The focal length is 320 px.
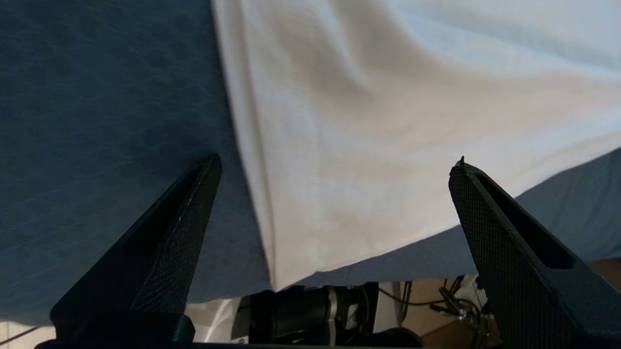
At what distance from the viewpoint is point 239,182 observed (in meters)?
0.133

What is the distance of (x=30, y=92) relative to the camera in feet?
0.306

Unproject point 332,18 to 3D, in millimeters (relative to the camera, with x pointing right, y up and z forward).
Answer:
(9, 64, 127)

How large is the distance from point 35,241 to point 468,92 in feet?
0.674

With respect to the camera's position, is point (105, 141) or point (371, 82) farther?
point (371, 82)

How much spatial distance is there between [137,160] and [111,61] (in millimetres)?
33

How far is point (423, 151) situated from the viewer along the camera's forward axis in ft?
0.574

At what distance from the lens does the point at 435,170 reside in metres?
0.185

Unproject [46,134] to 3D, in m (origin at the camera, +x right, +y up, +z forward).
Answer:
(-0.083, 0.014, 0.098)

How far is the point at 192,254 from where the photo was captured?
96 mm

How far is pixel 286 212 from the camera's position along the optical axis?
151mm

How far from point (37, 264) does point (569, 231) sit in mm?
416

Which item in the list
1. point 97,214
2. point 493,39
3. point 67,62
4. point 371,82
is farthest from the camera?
point 493,39

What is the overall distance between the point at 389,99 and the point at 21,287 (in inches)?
6.77

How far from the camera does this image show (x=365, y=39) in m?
0.136

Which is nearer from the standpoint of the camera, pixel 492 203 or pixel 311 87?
pixel 492 203

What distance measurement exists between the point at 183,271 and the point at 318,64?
0.305 feet

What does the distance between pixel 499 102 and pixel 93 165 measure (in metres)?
0.207

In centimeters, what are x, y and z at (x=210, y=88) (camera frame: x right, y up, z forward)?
(-3.6, 3.3, 11.4)

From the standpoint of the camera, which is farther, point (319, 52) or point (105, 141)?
point (319, 52)

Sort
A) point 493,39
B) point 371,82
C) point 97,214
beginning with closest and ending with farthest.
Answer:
1. point 97,214
2. point 371,82
3. point 493,39

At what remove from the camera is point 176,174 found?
12.0cm

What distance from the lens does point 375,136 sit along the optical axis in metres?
0.155
